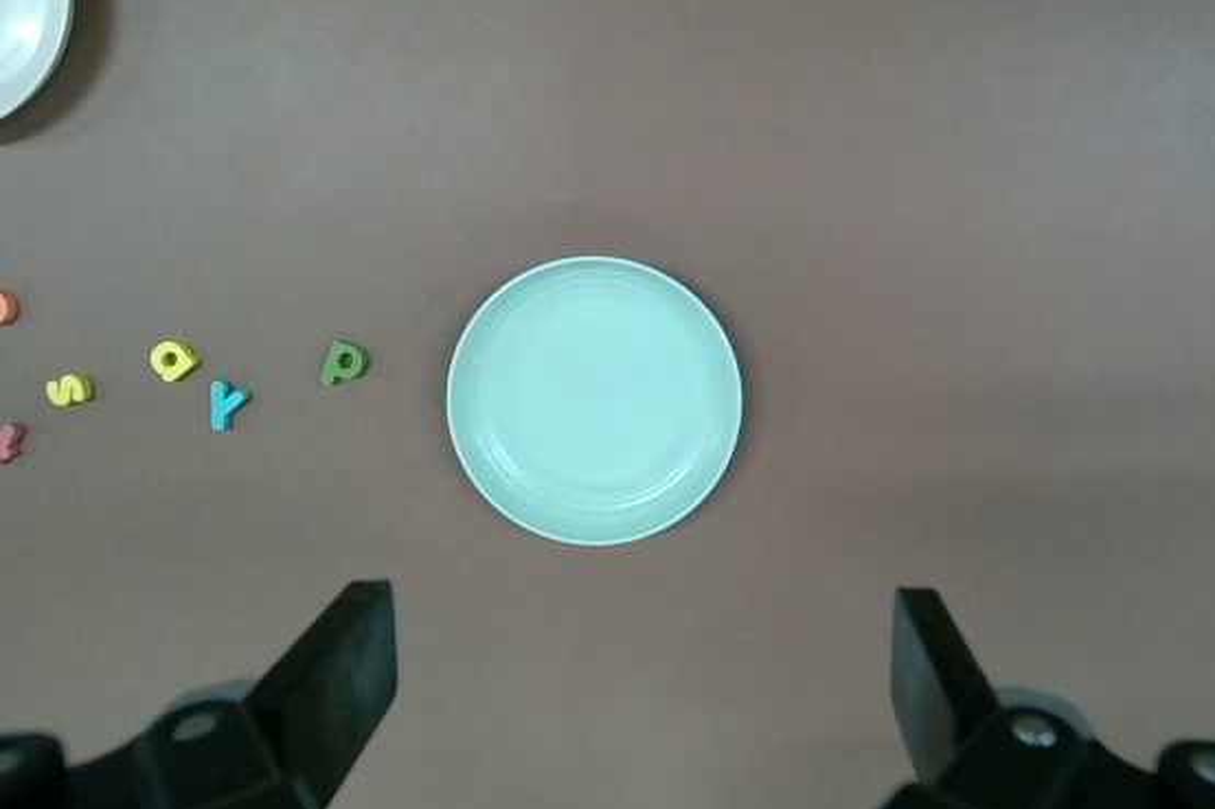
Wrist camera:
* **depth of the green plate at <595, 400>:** 59 centimetres
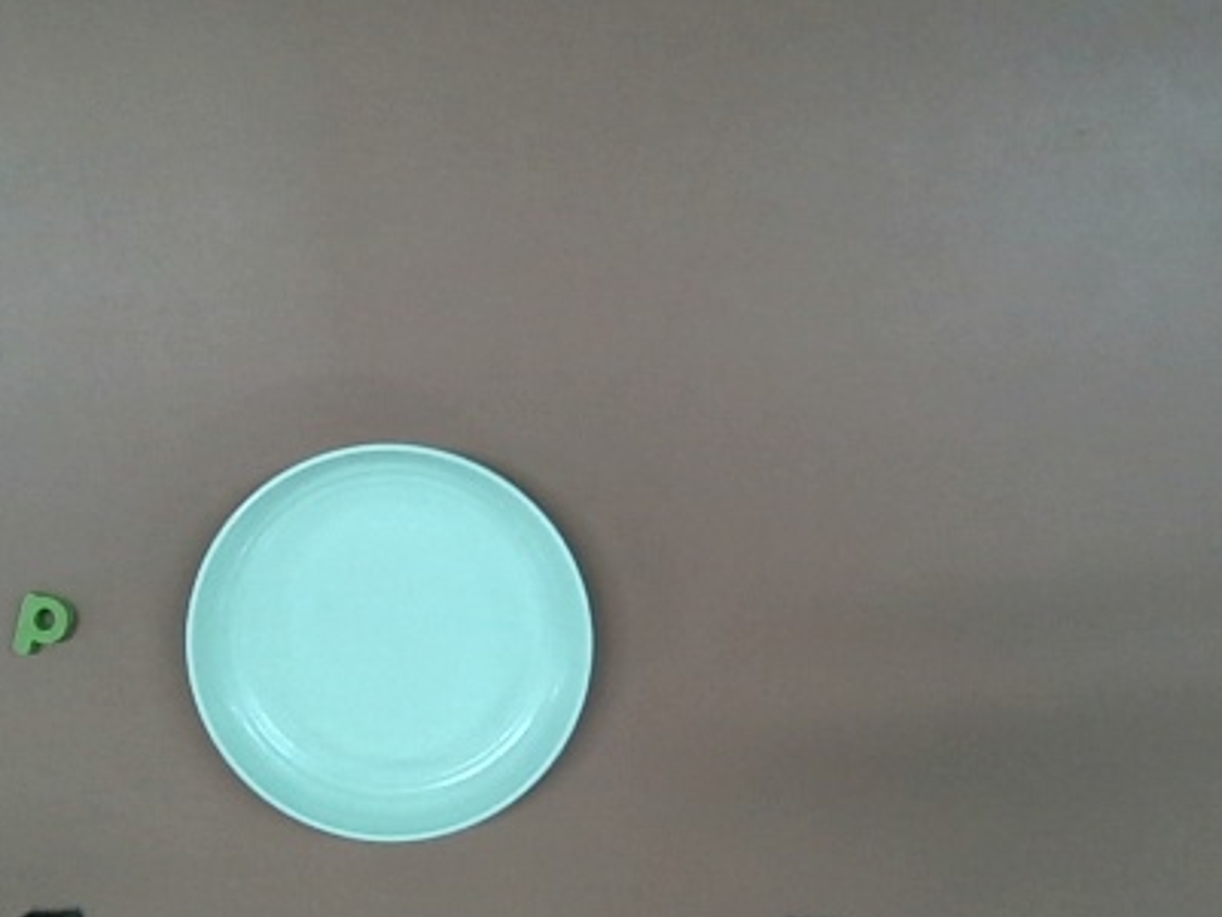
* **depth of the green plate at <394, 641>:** 60 centimetres
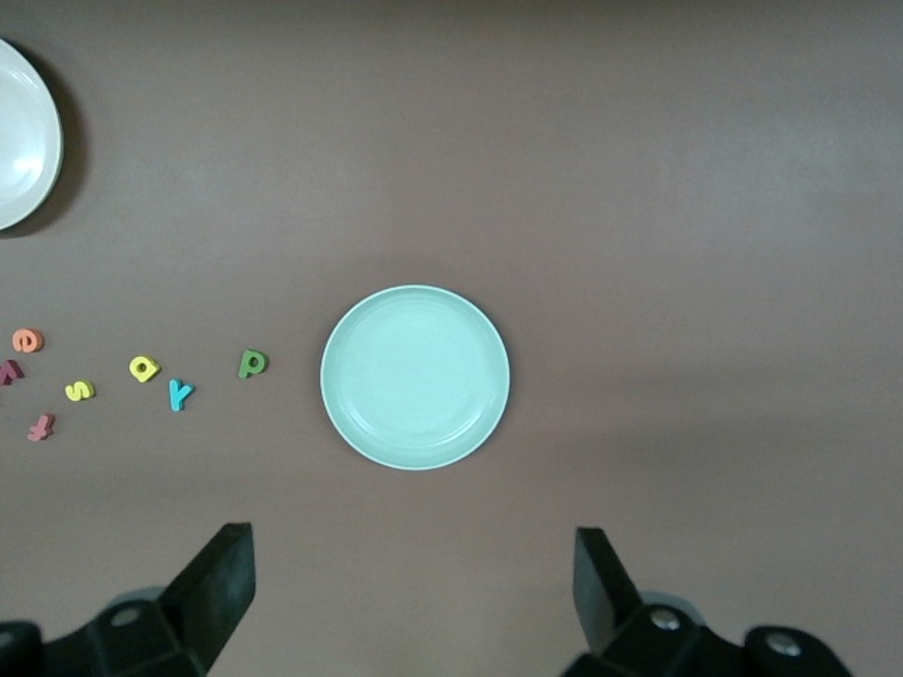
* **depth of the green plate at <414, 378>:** 60 centimetres
